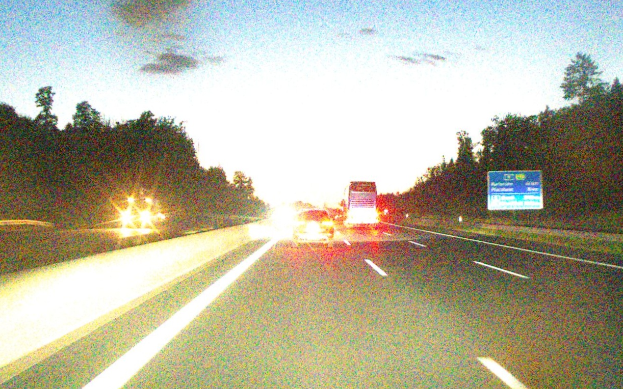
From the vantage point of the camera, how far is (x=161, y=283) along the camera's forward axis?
1625 cm

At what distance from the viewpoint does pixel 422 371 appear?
8118 mm

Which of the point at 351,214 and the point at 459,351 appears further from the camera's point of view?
the point at 351,214

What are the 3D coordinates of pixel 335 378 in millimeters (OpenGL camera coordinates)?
(224, -1640, -7665)

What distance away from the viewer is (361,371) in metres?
8.04

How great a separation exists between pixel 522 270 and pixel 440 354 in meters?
14.3

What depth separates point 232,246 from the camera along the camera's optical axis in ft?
105

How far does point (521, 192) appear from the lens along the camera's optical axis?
66856 millimetres

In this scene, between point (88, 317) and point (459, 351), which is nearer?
point (459, 351)

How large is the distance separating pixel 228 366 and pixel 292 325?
3.22 meters

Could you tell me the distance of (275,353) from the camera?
9.05 metres

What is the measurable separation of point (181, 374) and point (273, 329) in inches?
129

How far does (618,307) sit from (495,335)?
459 cm

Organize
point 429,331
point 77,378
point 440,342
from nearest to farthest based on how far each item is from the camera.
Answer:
point 77,378 → point 440,342 → point 429,331

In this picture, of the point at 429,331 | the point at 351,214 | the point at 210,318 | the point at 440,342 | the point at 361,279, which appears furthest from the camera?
the point at 351,214

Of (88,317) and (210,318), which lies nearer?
(88,317)

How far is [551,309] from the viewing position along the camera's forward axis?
534 inches

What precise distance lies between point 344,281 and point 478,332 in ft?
25.8

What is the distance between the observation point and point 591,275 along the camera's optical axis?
21172mm

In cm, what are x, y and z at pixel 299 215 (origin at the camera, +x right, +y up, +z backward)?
(-50, -79, -3329)

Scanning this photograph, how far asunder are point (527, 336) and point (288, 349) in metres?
3.22

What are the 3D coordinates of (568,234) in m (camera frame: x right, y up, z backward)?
(12.76, -1.91, -40.68)

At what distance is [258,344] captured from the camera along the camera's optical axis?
9.62m
